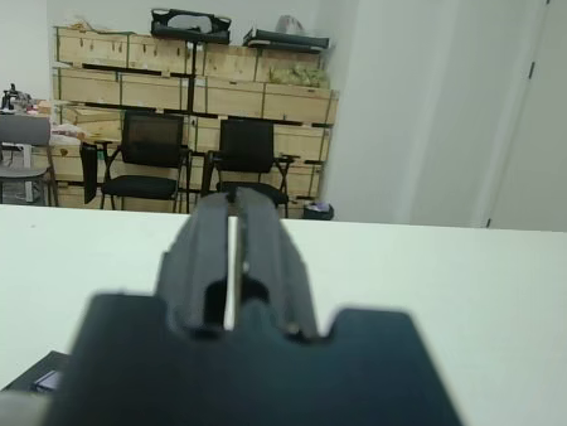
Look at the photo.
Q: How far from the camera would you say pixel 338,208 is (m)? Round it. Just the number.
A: 3.1
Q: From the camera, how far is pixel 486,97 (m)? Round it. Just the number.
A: 3.1
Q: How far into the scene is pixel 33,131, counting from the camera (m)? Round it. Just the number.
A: 2.3
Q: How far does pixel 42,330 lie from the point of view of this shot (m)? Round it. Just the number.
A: 0.3
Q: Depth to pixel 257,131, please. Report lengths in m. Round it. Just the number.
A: 2.8
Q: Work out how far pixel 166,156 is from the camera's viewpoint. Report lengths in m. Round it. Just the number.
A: 2.5
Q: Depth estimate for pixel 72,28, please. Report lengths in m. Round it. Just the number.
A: 2.6
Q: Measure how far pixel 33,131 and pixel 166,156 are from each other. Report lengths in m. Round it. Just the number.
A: 0.9
